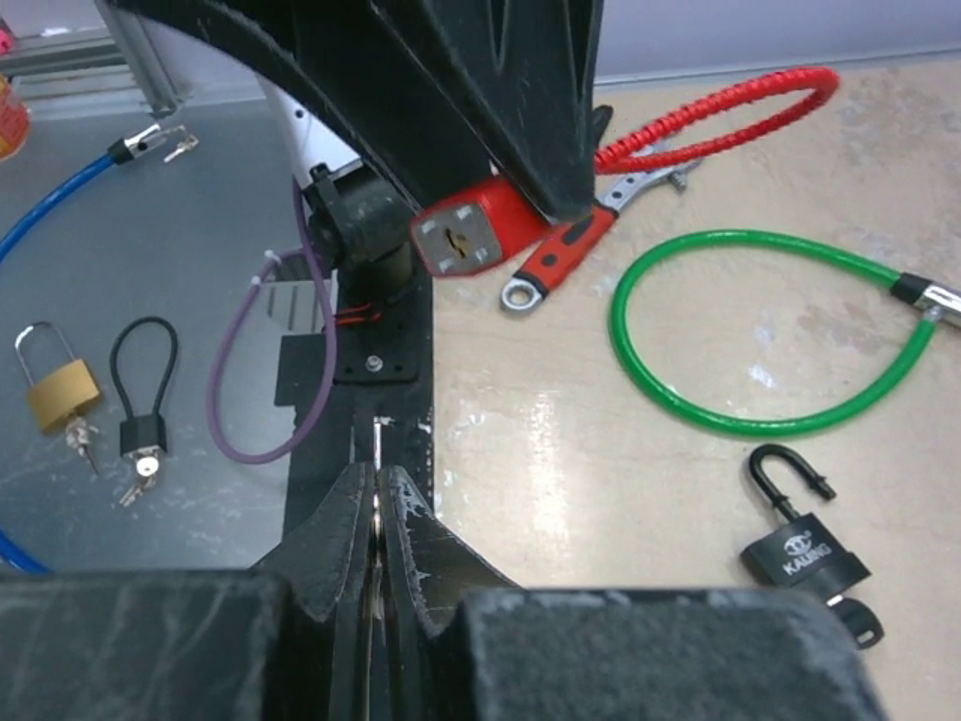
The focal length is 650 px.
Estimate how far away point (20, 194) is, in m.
0.69
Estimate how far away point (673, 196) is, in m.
0.58
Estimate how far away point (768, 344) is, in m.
0.50
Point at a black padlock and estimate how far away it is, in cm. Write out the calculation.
Location: (798, 559)
Endpoints: (752, 573), (833, 538)
Apparent size = √((833 - 752)² + (573 - 538)²) = 88 px
Real size ≈ 5.4 cm
Depth = focal length · real size / apparent size = 650 · 5.4 / 88 = 39.9 cm
